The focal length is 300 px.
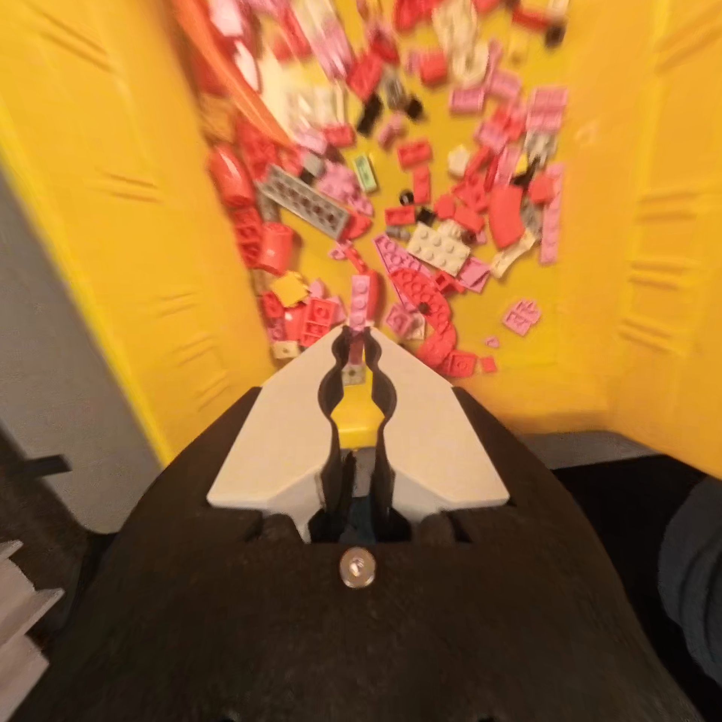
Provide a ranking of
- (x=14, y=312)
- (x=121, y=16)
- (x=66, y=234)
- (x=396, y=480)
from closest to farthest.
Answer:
(x=396, y=480)
(x=66, y=234)
(x=121, y=16)
(x=14, y=312)

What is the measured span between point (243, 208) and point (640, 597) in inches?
20.85

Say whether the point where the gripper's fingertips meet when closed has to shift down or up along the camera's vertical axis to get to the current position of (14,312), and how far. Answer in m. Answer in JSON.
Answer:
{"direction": "up", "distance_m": 0.021}

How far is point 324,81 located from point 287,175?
48mm

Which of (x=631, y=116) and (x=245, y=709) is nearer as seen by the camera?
(x=245, y=709)

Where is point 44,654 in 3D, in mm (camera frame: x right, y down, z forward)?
(-1838, 1705, 1760)

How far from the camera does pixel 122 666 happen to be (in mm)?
40

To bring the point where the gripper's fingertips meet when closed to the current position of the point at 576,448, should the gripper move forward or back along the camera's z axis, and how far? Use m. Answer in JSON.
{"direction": "forward", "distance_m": 0.059}

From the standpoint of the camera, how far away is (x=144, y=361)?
118 millimetres

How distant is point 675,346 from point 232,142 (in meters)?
0.223

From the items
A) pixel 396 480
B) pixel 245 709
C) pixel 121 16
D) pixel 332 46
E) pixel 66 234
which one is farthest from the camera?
pixel 332 46

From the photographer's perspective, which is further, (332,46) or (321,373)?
(332,46)

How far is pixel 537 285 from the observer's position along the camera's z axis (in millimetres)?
177

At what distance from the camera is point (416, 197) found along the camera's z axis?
6.49 inches

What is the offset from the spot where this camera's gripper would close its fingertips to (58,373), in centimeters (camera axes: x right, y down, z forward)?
(-24.6, 2.5, 9.3)

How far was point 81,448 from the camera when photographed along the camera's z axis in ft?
0.897

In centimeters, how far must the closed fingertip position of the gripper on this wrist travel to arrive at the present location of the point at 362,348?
0.9

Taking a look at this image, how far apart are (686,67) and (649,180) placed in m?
0.031

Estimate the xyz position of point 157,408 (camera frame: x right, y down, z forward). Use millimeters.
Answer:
(-82, 19, 122)

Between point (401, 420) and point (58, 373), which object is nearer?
point (401, 420)

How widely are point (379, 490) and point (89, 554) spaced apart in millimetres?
1782

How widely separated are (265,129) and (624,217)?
0.169m

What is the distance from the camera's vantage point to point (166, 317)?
5.09 inches

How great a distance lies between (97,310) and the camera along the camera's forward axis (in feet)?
0.341

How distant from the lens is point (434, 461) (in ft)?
0.239

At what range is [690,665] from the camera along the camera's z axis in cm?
29.7

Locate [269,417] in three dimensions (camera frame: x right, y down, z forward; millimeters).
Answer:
(-26, 16, 85)
